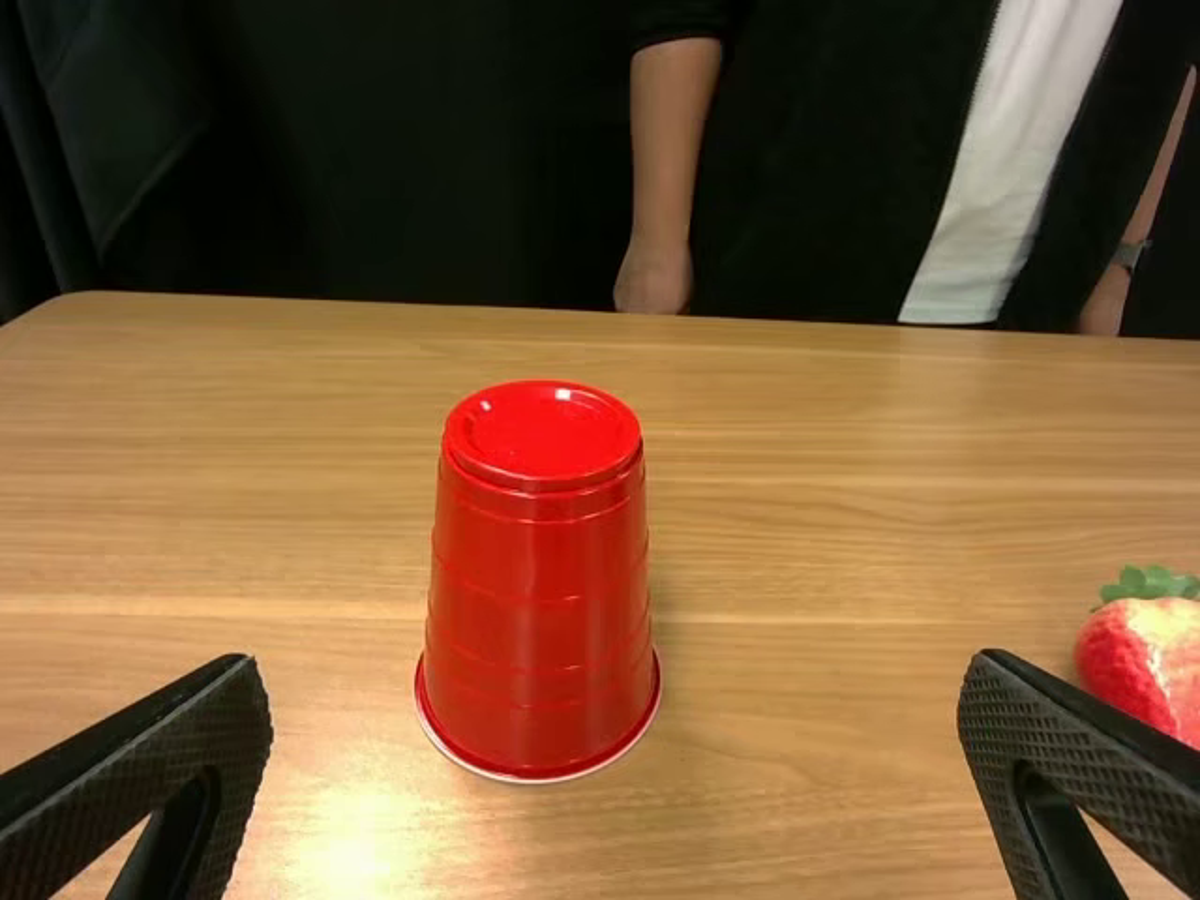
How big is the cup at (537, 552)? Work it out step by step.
Physical size ≈ 13.6 cm
Edge pixels: (537, 381), (537, 780)
Apparent size = 780 − 381 = 399 px
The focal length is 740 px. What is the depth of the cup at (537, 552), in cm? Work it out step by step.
Distance = focal length × physical size ÷ apparent size = 740 × 13.6 ÷ 399 = 25.2 cm
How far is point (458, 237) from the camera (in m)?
0.698
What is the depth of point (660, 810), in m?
0.243
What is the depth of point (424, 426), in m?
0.444
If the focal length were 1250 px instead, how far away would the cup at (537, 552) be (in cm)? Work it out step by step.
Distance = focal length × physical size ÷ apparent size = 1250 × 13.6 ÷ 399 = 42.6 cm
